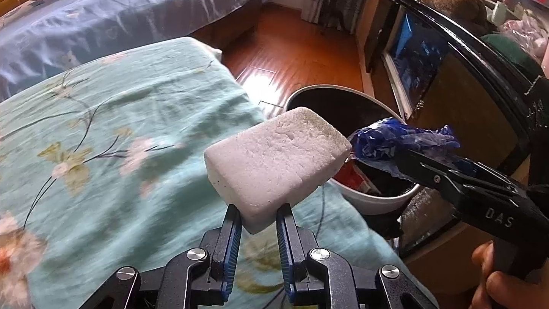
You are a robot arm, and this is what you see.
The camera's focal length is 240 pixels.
Input: Which way does the white foam block located at (275,163) have to go in the picture to reach the round trash bin located at (346,108)? Up or down?
Options: up | down
Output: up
Input: Which is it for the round trash bin located at (346,108) to reach the white foam block located at (275,163): farther from the camera, or closer to it?
Options: closer | farther
Output: closer
Input: Based on the photo, is the white foam block located at (275,163) too wide to grip with fingers that open to 0.07 m?
Options: No | Yes
Output: No
